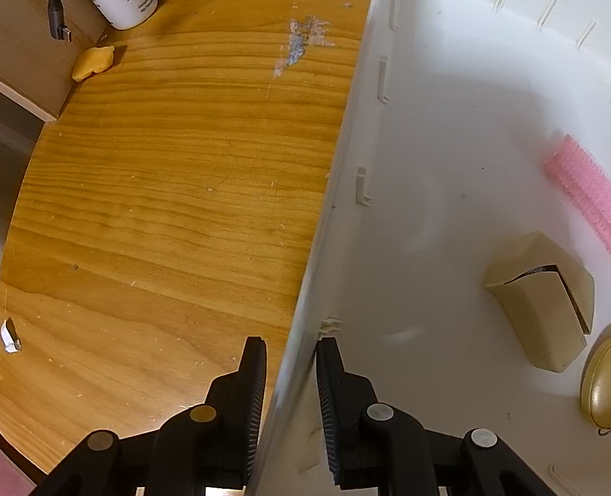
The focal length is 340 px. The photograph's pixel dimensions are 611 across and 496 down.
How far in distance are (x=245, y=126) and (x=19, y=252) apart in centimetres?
17.9

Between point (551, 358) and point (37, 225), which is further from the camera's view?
point (37, 225)

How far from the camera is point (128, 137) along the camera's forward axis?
17.8 cm

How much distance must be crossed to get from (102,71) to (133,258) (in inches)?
5.87

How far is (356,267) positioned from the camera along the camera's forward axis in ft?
0.500

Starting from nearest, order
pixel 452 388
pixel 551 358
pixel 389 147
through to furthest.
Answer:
pixel 551 358 < pixel 452 388 < pixel 389 147

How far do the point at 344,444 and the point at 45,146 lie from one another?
261 mm

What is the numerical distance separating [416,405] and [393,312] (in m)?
0.046

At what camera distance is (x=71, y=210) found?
175 mm

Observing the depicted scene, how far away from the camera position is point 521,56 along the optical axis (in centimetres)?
16.3

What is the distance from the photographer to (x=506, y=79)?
161 millimetres

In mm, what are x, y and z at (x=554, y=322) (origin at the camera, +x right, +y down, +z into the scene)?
(110, 31, 117)

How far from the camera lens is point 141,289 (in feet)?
0.533

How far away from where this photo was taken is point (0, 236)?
211 millimetres

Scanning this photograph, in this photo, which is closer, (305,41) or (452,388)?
(452,388)

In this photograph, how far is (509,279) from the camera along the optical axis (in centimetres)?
12.8

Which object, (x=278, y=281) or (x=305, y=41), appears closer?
(x=278, y=281)

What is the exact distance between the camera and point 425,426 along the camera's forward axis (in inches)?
5.46

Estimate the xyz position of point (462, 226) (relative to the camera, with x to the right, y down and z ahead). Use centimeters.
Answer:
(7.6, -1.1, 15.1)

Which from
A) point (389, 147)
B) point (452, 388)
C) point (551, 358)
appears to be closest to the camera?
point (551, 358)

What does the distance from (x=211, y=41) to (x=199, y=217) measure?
120 millimetres

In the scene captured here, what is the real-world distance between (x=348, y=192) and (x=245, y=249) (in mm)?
56

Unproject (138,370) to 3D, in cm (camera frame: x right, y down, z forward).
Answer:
(-8.8, 6.4, 15.6)
